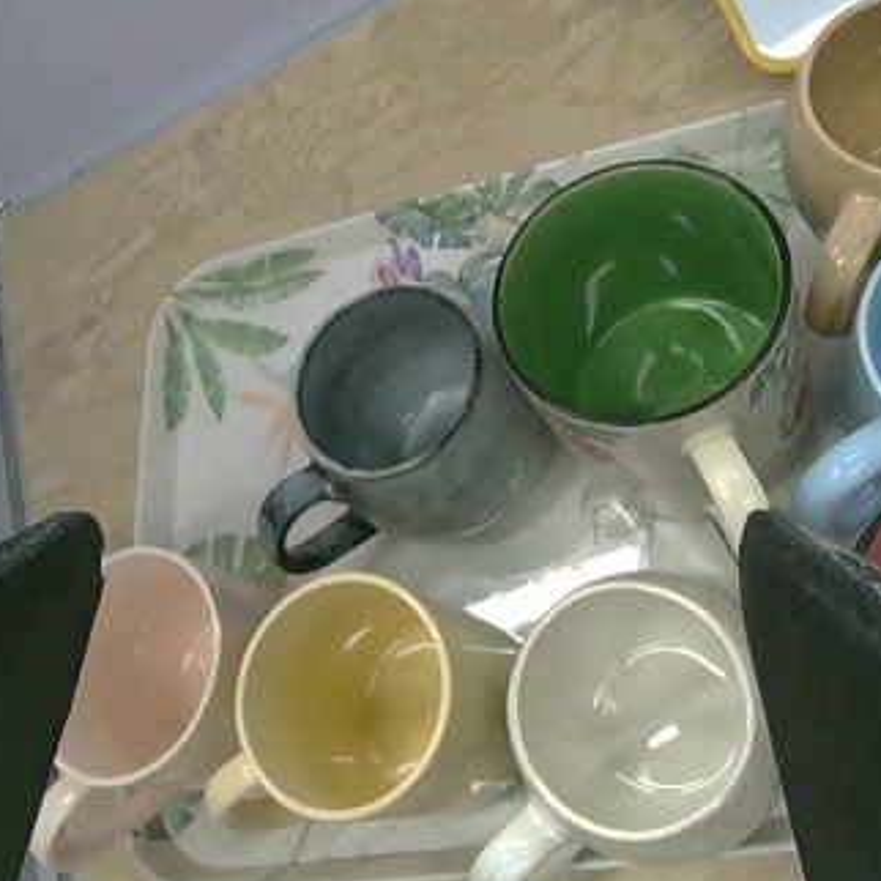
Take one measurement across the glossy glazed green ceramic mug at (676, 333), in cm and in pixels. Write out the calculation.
Real size ≈ 13.0 cm
Edges: (537, 208), (797, 442)
Size in pixels = √((797 - 537)² + (442 - 208)²) = 350 px
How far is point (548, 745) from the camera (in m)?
0.356
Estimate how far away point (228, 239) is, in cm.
59.6
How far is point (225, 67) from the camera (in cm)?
65.3
